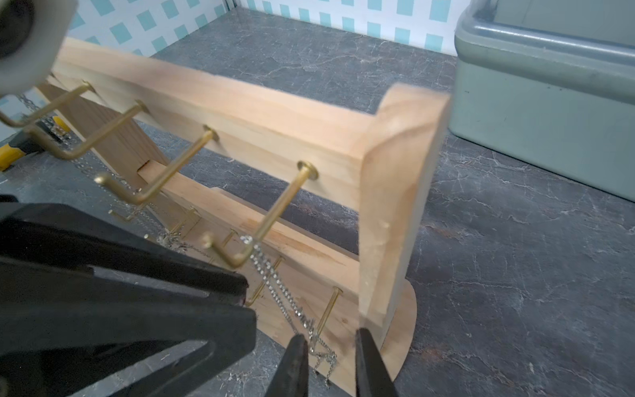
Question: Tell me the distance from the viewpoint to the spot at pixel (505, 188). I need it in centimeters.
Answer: approx. 25.9 centimetres

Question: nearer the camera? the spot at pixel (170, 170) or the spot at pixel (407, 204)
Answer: the spot at pixel (407, 204)

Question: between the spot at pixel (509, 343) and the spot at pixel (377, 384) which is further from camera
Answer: the spot at pixel (509, 343)

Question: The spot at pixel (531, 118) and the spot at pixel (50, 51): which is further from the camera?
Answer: the spot at pixel (531, 118)

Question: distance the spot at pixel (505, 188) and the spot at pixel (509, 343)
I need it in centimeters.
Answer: approx. 13.9 centimetres

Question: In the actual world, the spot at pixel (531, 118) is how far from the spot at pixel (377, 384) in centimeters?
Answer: approx. 26.5 centimetres

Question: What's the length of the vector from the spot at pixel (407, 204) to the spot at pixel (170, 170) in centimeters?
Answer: approx. 7.2 centimetres

